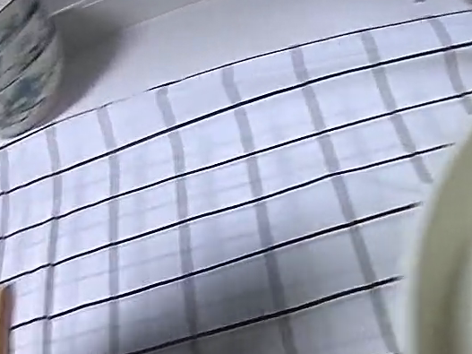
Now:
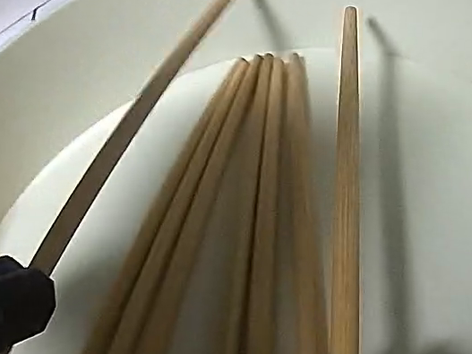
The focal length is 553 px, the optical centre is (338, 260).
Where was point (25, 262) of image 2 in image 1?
out of view
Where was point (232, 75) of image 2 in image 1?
out of view
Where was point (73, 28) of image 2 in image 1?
out of view
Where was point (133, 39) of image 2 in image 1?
out of view
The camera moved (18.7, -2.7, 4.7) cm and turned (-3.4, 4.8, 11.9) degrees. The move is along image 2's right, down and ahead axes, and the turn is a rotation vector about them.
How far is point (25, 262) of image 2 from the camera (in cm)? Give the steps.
Same point in image 1: out of view, so can't triangulate
Depth ≈ 19.8 cm
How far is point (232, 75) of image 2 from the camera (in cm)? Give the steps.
Same point in image 1: out of view, so can't triangulate
Depth ≈ 21.0 cm
